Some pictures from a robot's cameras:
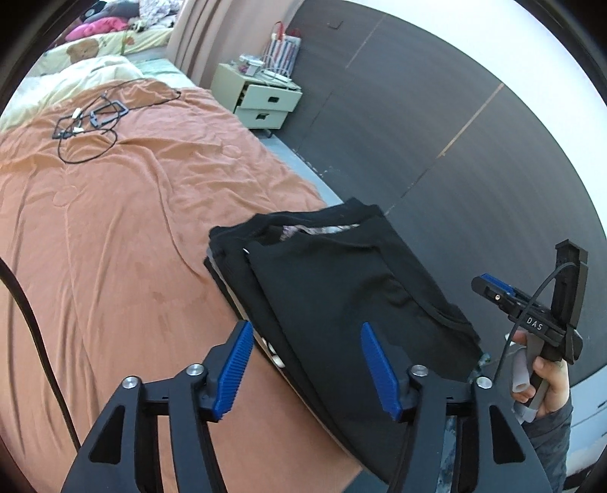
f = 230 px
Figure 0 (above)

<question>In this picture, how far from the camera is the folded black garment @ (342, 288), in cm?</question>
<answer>About 27.1 centimeters.</answer>
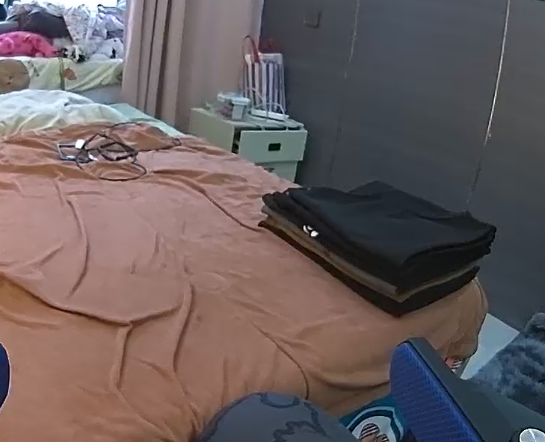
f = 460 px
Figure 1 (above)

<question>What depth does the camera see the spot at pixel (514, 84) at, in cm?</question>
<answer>About 144.6 centimeters.</answer>
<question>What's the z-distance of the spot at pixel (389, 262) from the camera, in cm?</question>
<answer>About 65.5 centimeters.</answer>
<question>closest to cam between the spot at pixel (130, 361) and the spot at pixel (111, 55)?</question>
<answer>The spot at pixel (130, 361).</answer>
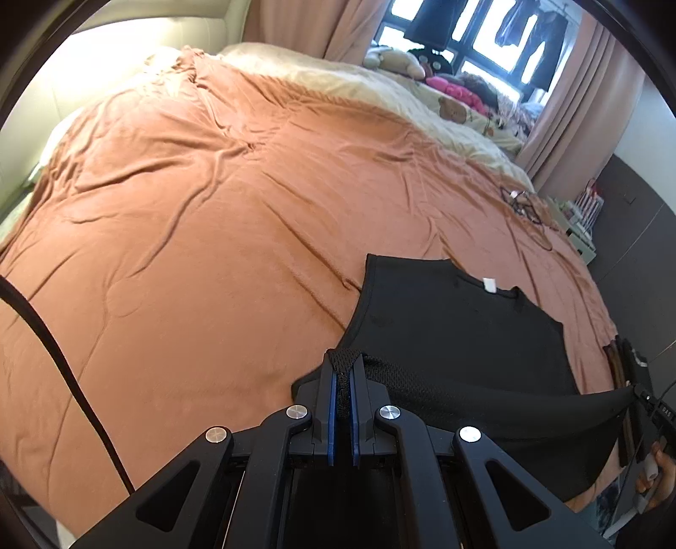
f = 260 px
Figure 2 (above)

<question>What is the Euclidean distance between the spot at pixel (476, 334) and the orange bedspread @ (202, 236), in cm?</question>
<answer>About 38.1 centimeters.</answer>
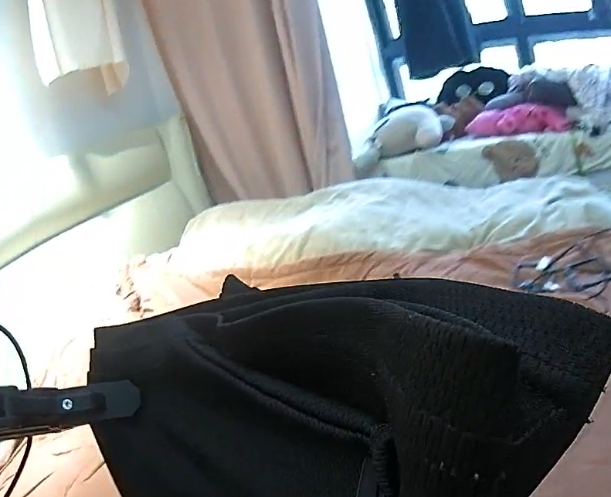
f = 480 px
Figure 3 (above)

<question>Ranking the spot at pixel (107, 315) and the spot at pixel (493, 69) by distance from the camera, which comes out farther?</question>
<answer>The spot at pixel (493, 69).</answer>
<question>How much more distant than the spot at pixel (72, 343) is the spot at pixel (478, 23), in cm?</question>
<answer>About 85.8 centimeters.</answer>
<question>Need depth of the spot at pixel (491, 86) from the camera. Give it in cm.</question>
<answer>About 204.2 centimeters.</answer>
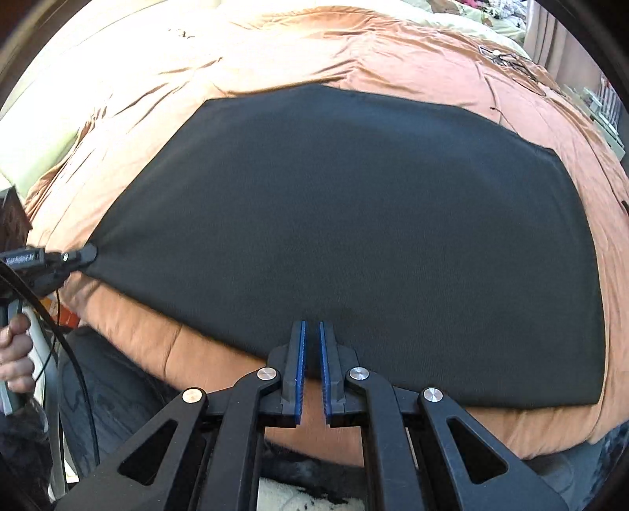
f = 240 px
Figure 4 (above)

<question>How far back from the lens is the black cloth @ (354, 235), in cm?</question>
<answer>About 16.0 centimeters.</answer>
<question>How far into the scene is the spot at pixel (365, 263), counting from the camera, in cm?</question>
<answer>About 15.2 centimeters.</answer>
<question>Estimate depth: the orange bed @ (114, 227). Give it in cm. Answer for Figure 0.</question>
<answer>About 25.7 centimeters.</answer>
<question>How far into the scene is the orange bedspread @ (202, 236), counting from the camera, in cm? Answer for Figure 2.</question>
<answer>About 29.3 centimeters.</answer>
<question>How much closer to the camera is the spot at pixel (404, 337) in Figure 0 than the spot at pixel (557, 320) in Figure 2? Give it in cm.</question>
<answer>14.9 centimeters.</answer>
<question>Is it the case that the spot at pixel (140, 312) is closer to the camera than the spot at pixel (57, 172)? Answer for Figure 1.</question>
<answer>Yes.</answer>
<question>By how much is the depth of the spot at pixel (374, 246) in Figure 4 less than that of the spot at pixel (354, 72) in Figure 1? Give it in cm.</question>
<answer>180.7 centimeters.</answer>
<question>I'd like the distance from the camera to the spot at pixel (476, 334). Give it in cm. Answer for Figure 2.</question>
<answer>About 31.3 centimeters.</answer>
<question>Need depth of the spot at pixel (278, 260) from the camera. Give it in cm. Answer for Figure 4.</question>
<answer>About 15.7 centimeters.</answer>
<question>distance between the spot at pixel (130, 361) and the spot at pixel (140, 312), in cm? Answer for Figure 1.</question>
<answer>About 9.5 centimeters.</answer>
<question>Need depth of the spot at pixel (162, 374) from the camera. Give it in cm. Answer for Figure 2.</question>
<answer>About 18.6 centimeters.</answer>
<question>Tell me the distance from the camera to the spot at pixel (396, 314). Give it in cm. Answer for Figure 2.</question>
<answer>About 29.6 centimeters.</answer>
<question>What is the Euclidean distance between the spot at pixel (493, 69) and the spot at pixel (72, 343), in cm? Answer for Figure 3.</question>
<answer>About 199.2 centimeters.</answer>
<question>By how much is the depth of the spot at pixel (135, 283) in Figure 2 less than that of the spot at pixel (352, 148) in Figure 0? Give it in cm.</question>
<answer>95.0 centimeters.</answer>
